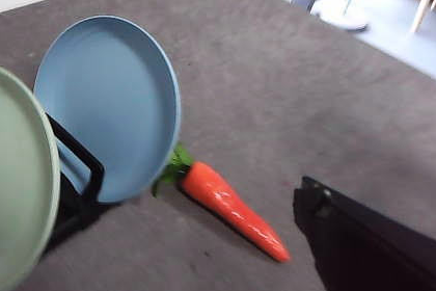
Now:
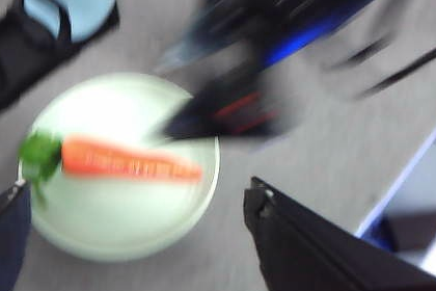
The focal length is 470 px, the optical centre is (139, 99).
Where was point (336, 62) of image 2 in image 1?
hidden
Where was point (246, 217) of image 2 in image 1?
on the gripper
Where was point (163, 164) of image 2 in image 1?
out of view
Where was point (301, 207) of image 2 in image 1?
on the gripper
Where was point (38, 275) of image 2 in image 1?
out of view
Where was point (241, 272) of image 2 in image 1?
out of view
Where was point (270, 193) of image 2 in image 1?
on the gripper
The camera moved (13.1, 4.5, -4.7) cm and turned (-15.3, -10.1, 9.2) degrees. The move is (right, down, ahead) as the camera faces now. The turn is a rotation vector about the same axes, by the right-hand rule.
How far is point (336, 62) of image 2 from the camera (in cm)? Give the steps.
Same point in image 1: hidden, so can't triangulate
Depth ≈ 54.6 cm
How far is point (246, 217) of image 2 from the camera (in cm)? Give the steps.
Same point in image 1: it moves with the camera, so can't triangulate
Depth ≈ 13.5 cm
